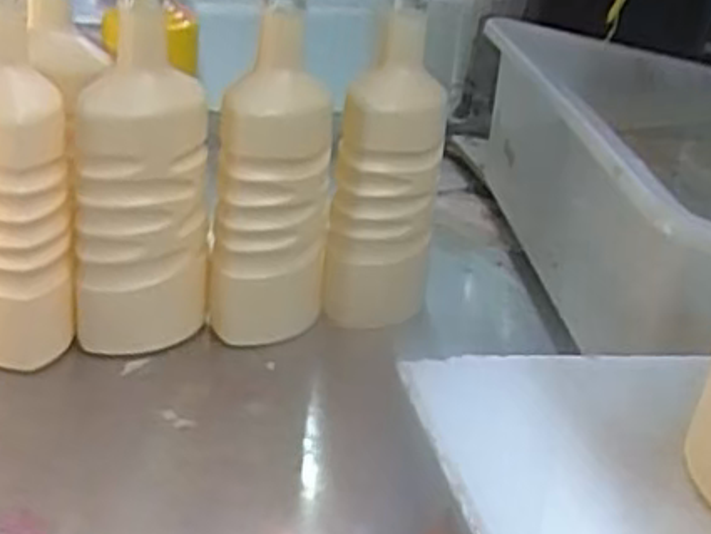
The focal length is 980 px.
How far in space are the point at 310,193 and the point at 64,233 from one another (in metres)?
0.165

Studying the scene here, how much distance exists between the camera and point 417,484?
1.876 ft

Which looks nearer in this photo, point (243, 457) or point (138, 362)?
point (243, 457)

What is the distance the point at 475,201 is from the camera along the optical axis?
97.9 cm

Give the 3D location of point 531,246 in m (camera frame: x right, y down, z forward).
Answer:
(0.162, -0.018, 0.901)

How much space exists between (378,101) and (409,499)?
0.260 meters

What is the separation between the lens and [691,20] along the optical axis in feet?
3.665

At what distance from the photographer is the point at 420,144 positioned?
68.2 cm

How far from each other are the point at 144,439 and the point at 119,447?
0.64 inches

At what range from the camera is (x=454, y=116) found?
116.3 centimetres

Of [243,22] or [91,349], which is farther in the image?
[243,22]

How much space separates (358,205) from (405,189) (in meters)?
0.035

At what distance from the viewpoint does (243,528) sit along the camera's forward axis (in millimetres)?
545

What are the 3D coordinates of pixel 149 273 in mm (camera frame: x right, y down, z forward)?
(-136, 5, 649)

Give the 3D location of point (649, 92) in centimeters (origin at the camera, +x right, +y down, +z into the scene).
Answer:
(28.0, -16.6, 93.2)

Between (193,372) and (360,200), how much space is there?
0.168m

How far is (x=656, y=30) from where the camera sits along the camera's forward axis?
1.115m

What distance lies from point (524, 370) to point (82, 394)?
11.59 inches

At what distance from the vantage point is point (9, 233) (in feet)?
1.952

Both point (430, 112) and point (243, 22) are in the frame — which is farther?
point (243, 22)

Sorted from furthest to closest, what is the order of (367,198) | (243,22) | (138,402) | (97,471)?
(243,22)
(367,198)
(138,402)
(97,471)

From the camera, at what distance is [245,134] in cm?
63.8

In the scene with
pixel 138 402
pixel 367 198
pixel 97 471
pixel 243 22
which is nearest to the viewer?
pixel 97 471
